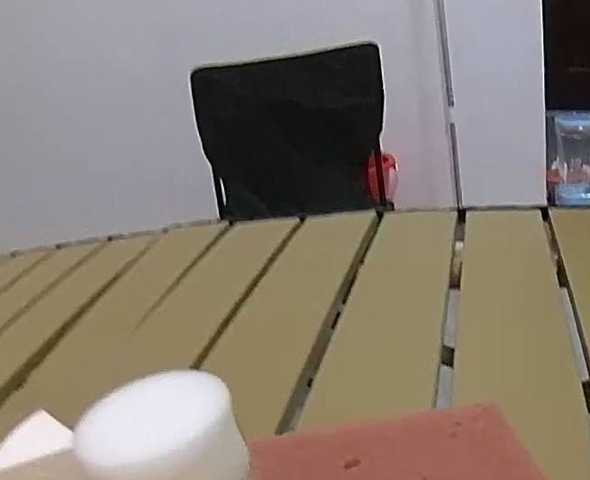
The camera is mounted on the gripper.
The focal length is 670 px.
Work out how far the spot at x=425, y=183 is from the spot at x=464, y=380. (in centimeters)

Just about 147.2 centimeters.

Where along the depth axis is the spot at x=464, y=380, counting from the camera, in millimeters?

About 264 millimeters.

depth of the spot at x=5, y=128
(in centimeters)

Depth: 197.3 centimeters.

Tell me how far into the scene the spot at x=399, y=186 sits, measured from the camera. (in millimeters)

Estimated at 1719 millimeters.

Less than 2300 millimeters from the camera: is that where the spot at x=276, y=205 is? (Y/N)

Y

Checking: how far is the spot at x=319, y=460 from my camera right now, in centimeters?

14.3 centimeters from the camera.

